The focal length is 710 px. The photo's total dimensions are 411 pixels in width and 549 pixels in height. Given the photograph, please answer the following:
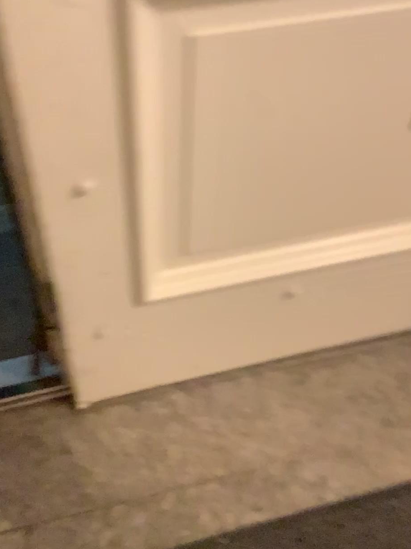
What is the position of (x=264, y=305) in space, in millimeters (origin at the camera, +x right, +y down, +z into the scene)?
(111, 57, 1338)

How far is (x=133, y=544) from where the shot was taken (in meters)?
1.27

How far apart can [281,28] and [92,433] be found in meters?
0.87

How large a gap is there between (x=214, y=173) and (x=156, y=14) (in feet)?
0.94

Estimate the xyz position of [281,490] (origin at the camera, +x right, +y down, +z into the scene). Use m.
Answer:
(0.14, 0.40, 1.34)

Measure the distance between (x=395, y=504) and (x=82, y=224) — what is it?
2.57ft

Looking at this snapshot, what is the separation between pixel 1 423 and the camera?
1.39 metres

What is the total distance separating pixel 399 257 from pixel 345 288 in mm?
119

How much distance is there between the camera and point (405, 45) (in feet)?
3.07

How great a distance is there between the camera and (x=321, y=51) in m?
0.90

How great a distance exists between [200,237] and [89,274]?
0.19 m

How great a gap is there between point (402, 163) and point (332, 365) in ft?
1.73

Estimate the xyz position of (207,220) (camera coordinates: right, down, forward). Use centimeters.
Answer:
(0, -8, 111)

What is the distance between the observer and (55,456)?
53.5 inches

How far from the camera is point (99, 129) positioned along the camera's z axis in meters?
0.89

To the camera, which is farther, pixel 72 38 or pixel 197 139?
pixel 197 139

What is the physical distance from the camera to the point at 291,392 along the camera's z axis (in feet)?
4.81

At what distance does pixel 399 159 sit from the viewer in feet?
3.69

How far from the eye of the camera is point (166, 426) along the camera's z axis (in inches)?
55.5
